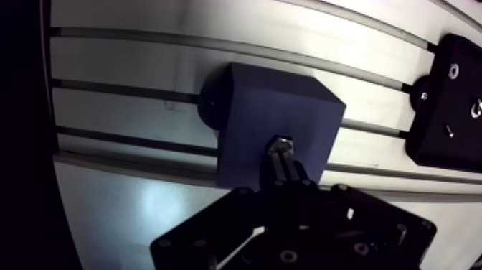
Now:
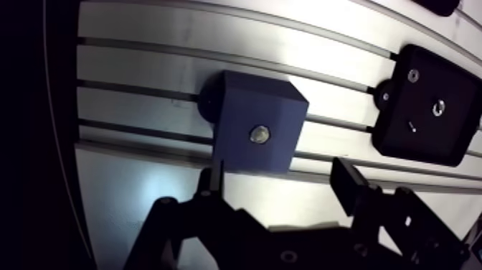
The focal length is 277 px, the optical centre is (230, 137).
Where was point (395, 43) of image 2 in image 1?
[434, 32]
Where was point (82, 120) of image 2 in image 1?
[60, 128]
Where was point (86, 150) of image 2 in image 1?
[67, 164]
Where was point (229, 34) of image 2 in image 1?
[236, 17]
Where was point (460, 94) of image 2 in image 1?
out of view
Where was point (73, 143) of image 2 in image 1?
[52, 156]
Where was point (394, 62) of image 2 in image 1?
[433, 55]
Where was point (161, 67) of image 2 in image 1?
[150, 60]
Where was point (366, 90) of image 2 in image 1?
[401, 88]
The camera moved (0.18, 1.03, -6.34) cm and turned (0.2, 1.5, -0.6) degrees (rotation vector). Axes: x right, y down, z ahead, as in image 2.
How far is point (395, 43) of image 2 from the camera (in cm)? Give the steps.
In image 1: (434, 32)
Lens distortion: too large to triangulate
Depth by eye: about 27.5 cm
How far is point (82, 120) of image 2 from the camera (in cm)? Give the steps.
In image 1: (60, 128)
Lens distortion: too large to triangulate
Depth by eye: about 30.8 cm
